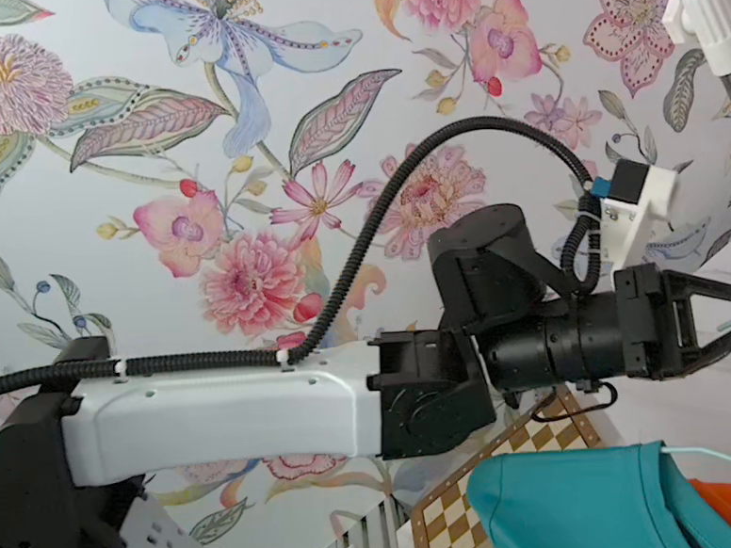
> Find the depth of point [495, 324]. In mm, please. No need to be exact. Number only.
392
> Find the depth of point [10, 461]. In mm, please. No need to be exact. Number only.
402
> Find the depth of point [441, 52]. In mm, please. No need to be exact. Number only.
743
> Find the depth of point [458, 369]. In mm, please. No need to be exact. Number only.
399
> Find the depth of point [129, 245]. In mm, please. No need to be exact. Number only.
804
